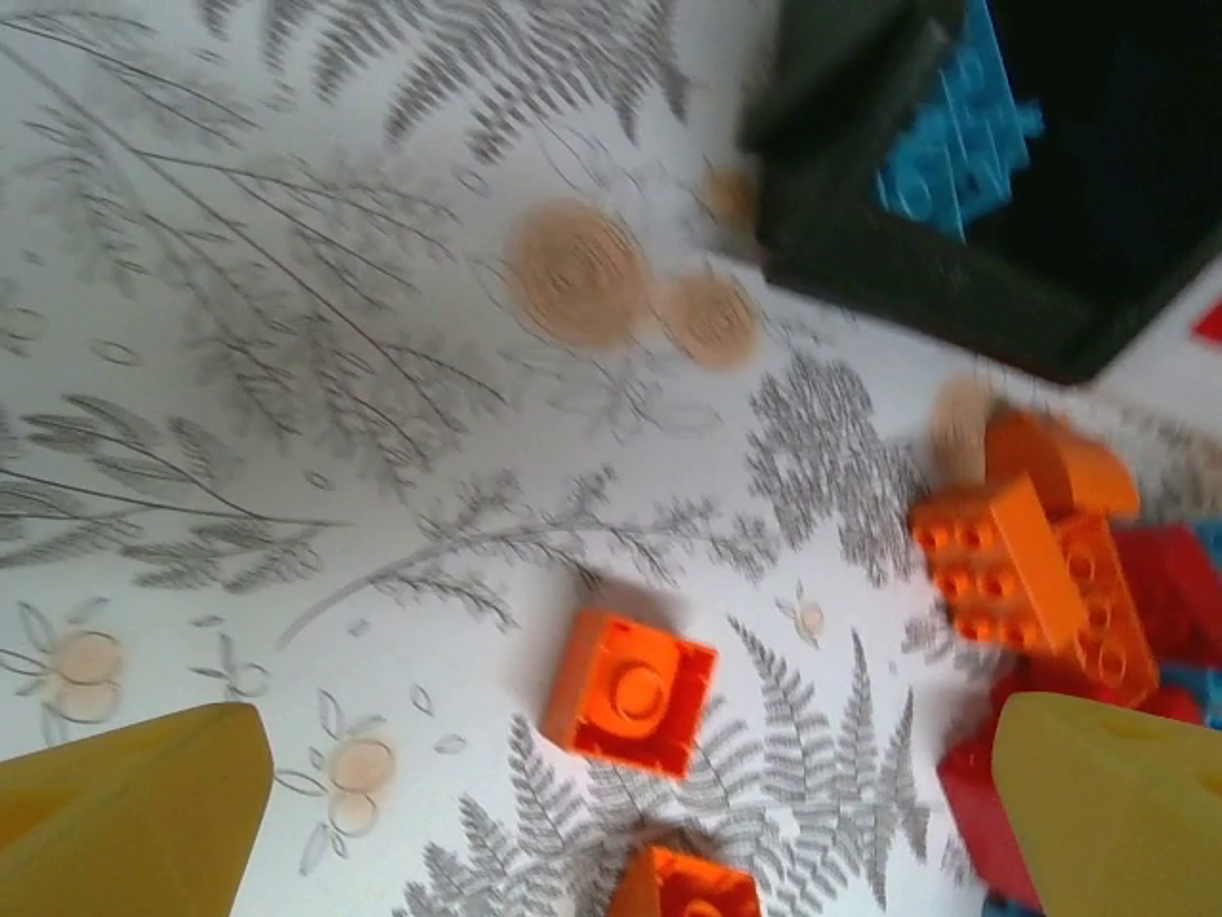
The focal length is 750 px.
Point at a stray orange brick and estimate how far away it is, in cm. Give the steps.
Pixel: (631, 688)
Endpoints: (558, 672), (702, 711)
Span in the image = sqrt((702 - 558)^2 + (711 - 672)^2) = 149 px
Physical span: about 3.5 cm
Depth = focal length * physical span / span in the image = 750 * 3.5 / 149 = 17.6 cm
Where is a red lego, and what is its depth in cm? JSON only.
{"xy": [1173, 577], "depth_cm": 23.8}
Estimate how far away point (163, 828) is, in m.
0.07
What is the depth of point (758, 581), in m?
0.21
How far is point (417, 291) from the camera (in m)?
0.18
